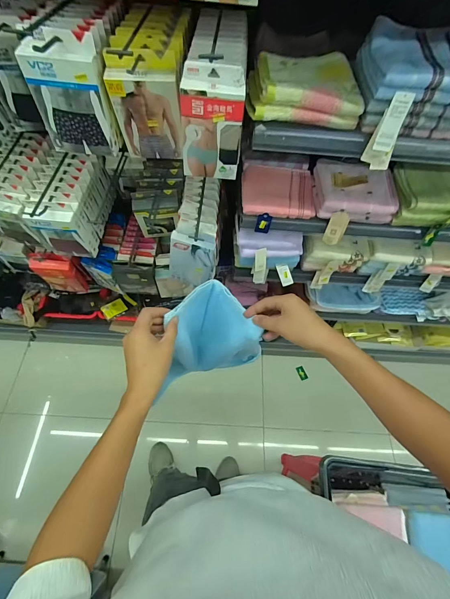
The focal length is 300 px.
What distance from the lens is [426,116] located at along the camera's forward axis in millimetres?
538

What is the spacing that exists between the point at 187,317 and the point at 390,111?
0.556 metres

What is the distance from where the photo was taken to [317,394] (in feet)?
5.317

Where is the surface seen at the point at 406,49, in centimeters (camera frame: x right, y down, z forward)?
(31.6, -43.6, 50.9)

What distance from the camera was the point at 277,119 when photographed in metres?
0.540

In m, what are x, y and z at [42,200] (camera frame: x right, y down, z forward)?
(-0.489, -0.268, 0.783)

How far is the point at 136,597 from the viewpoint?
29.9 centimetres

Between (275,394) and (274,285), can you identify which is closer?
(274,285)

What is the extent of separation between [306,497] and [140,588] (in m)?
0.238

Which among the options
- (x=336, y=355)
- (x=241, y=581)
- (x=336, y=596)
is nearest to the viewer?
(x=336, y=596)

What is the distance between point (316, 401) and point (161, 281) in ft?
3.539

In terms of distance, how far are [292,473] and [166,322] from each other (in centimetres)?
113.1

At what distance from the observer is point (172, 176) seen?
90.7 cm

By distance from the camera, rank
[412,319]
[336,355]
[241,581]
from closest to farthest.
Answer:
[241,581]
[336,355]
[412,319]

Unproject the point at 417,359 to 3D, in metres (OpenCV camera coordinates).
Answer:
(1.090, 0.340, 1.696)

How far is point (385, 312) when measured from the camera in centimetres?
132.1

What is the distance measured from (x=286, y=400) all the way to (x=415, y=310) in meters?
0.787

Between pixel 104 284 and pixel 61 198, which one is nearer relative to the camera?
pixel 61 198

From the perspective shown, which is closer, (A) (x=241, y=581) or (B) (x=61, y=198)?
(A) (x=241, y=581)

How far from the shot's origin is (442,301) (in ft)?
4.159

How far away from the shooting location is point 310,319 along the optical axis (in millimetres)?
426

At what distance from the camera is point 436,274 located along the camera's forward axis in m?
1.005

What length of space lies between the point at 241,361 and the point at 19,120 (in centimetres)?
81.4
